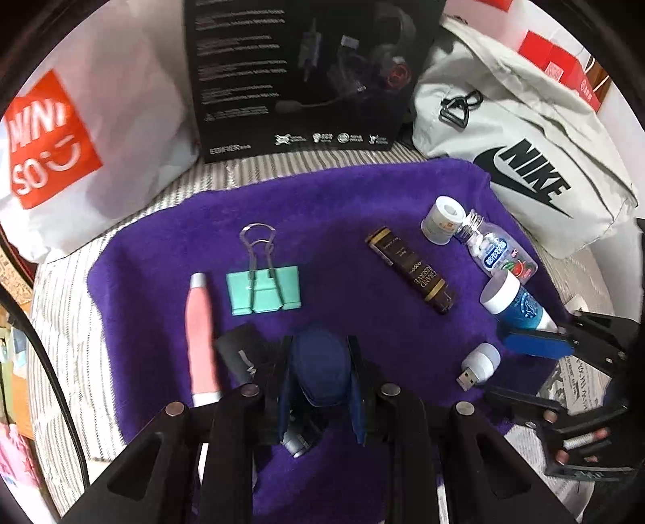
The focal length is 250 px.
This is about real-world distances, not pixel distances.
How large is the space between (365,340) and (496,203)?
19.2cm

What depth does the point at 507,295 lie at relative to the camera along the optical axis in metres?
0.137

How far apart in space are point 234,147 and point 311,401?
0.735 ft

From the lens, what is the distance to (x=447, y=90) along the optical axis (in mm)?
181

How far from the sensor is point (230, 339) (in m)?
0.130

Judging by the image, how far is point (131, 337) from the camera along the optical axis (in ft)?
0.359

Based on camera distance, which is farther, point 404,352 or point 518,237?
point 518,237

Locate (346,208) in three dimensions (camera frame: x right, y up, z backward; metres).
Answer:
(0.022, 0.056, -0.187)

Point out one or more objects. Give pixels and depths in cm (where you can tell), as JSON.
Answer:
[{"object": "black box", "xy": [302, 81], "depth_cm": 15.9}, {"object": "grey bag", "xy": [524, 141]}, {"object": "white bag", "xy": [101, 141]}, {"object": "purple towel", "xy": [343, 226], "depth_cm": 18.5}]

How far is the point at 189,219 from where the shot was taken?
142 millimetres

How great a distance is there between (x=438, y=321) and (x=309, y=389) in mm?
115

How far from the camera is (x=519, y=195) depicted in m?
0.201

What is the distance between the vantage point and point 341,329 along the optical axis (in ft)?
0.491

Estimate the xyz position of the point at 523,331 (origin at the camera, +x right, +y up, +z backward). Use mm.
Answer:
(150, -38, -132)

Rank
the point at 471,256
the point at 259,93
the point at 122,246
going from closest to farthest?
the point at 122,246 < the point at 259,93 < the point at 471,256

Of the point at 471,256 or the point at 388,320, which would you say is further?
the point at 471,256

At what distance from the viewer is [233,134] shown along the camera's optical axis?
191 millimetres

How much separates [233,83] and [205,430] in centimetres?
22.5
